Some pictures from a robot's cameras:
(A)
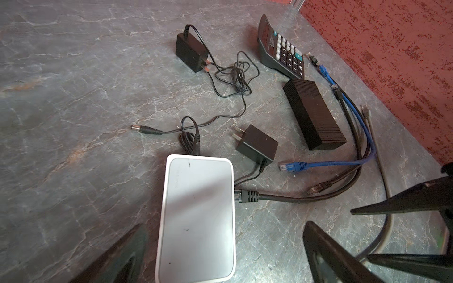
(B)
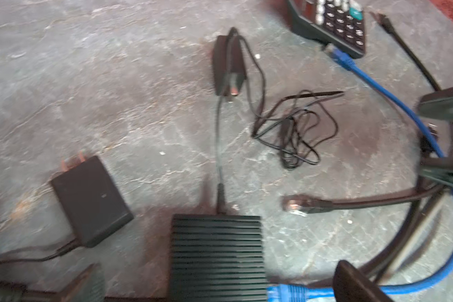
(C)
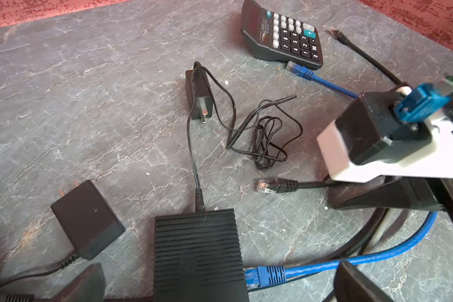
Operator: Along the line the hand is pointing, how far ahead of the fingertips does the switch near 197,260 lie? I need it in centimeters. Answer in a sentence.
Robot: Moving straight along its axis, the tool tip reaches the level of the switch near 197,260 after 5.8 cm.
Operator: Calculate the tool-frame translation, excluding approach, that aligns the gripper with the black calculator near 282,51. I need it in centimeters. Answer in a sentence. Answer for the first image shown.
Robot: In the plane normal to the approach direction, the tool must move to align with the black calculator near 282,51 by 13.8 cm right and 9.4 cm up.
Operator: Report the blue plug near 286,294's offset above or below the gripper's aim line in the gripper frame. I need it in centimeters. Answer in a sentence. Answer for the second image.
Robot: In the eye-in-hand camera, the up/down gap between the gripper's aim and the blue plug near 286,294 is 7.7 cm down.
